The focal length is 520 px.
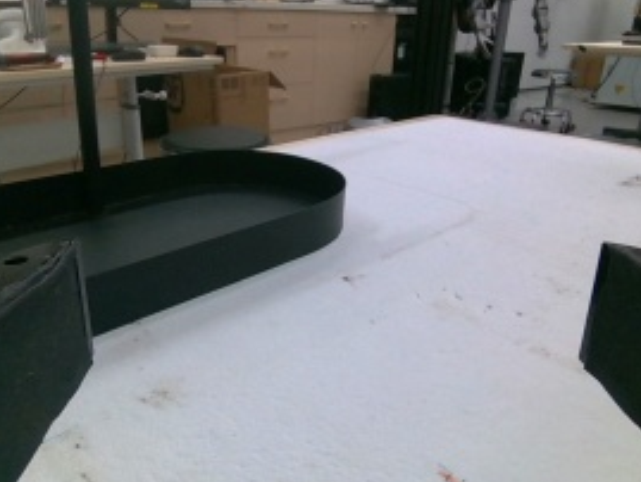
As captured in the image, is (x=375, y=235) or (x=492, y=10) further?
(x=492, y=10)

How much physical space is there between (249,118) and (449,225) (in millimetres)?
2140

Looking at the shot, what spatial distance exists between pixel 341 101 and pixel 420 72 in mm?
1951

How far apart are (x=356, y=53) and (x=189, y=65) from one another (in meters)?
2.08

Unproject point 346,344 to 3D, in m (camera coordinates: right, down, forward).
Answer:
(0.011, 0.046, 0.232)

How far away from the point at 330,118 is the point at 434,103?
1917 millimetres

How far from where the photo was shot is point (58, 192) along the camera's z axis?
33.7 cm

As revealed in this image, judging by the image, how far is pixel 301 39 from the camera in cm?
310.4

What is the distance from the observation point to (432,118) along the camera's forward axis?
74.3cm

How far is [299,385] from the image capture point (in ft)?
0.67

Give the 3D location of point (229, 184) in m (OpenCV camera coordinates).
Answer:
(-0.075, -0.046, 0.419)

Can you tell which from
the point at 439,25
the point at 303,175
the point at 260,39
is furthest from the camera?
the point at 260,39

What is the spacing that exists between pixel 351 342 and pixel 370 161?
12.47 inches

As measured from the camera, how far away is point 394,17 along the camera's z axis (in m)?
3.55

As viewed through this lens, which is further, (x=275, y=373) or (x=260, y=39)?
(x=260, y=39)

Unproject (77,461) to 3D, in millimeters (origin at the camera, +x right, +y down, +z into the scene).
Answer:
(-79, 72, 163)

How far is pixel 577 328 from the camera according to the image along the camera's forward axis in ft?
0.84

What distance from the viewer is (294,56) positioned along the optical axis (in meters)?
3.11

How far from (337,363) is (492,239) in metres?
0.18

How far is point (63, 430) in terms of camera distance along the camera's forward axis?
0.17 metres

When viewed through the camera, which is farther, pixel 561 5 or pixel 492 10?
pixel 561 5

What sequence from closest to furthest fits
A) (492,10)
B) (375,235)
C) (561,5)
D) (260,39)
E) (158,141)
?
(375,235)
(158,141)
(260,39)
(492,10)
(561,5)

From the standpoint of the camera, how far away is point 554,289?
0.29m
